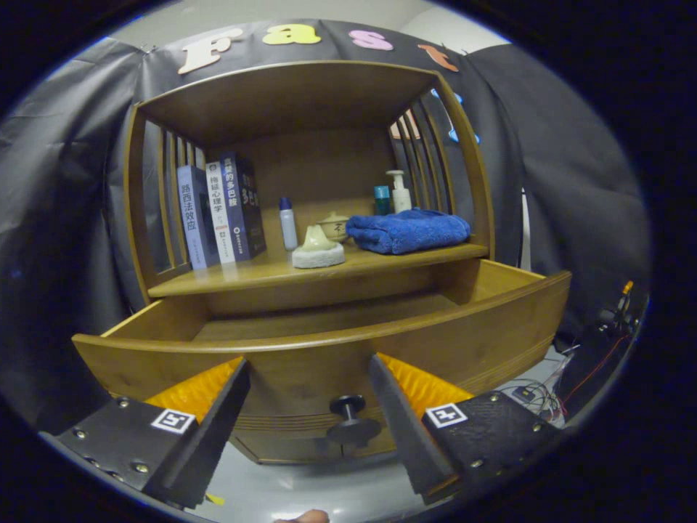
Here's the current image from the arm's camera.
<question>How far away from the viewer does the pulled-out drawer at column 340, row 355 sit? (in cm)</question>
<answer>about 14.2 centimetres</answer>
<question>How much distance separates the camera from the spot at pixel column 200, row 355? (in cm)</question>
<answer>about 12.7 centimetres</answer>
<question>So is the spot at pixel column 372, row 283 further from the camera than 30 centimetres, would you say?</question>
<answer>yes</answer>
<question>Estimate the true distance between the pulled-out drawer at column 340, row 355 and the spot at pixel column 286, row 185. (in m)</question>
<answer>about 0.565 metres</answer>
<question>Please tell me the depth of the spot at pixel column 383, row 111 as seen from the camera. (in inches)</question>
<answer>about 18.8 inches</answer>
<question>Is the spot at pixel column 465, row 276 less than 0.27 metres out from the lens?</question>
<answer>no</answer>
